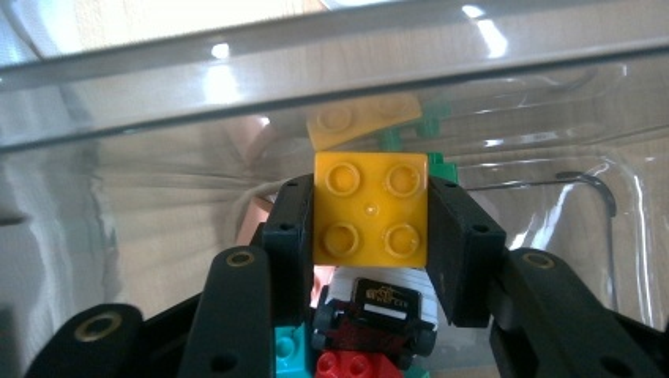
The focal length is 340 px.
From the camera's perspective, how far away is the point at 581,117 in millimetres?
161

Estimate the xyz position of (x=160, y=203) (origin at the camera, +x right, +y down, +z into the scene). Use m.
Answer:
(-0.088, 0.008, 0.173)

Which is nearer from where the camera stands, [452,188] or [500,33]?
[452,188]

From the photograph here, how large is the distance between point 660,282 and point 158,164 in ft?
0.83

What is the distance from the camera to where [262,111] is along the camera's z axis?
16.8cm

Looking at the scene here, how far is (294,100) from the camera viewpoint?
0.549 ft

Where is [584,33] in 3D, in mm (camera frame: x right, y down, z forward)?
(117, -72, 159)

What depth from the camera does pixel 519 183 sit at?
0.535ft

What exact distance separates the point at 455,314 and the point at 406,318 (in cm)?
3.6

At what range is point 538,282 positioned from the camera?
63 mm

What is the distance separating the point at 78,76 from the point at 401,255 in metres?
0.18

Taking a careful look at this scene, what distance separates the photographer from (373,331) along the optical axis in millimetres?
123

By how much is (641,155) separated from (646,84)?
0.03 metres

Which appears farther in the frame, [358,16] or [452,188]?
[358,16]

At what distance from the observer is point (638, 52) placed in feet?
0.52

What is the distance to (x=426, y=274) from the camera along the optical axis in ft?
0.34

